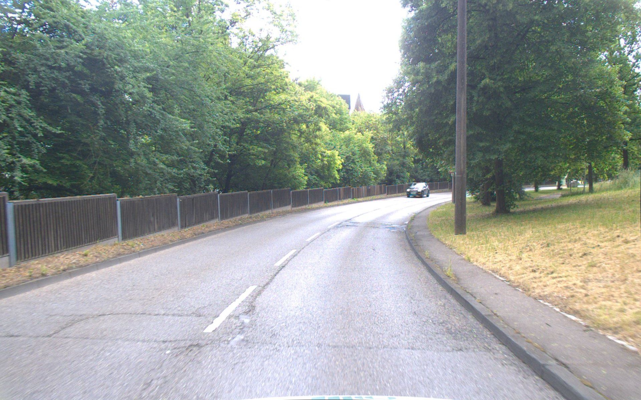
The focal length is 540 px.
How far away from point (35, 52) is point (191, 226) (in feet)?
21.6

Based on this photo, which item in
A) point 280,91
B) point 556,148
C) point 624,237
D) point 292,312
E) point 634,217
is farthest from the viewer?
point 280,91

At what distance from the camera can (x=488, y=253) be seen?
39.7 ft

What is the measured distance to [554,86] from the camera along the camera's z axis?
829 inches

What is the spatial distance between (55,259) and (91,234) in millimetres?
1481

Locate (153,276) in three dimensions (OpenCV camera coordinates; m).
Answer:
(-3.16, 1.40, 9.88)

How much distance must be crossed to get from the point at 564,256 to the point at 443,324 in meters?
4.93

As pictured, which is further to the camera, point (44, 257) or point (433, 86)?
point (433, 86)

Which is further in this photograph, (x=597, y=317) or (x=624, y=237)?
(x=624, y=237)

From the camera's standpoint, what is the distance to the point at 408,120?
22.6 metres

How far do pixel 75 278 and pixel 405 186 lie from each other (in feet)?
189

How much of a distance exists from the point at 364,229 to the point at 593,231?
11.1 metres

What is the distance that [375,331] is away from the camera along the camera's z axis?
20.3ft

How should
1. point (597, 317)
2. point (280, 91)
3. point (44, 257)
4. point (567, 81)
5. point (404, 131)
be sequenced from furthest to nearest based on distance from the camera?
point (280, 91) → point (404, 131) → point (567, 81) → point (44, 257) → point (597, 317)

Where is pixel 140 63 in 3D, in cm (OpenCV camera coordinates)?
(-592, -405, 1718)

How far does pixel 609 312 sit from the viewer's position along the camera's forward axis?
631 centimetres

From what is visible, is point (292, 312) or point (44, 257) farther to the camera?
point (44, 257)

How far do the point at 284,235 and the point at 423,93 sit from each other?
26.7 ft

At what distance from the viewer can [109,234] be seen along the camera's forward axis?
12.2 m

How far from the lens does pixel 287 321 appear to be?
6839mm

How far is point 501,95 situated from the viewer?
858 inches

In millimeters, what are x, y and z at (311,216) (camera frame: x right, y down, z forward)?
(-776, 1040, 30142)

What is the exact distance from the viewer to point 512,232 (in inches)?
609
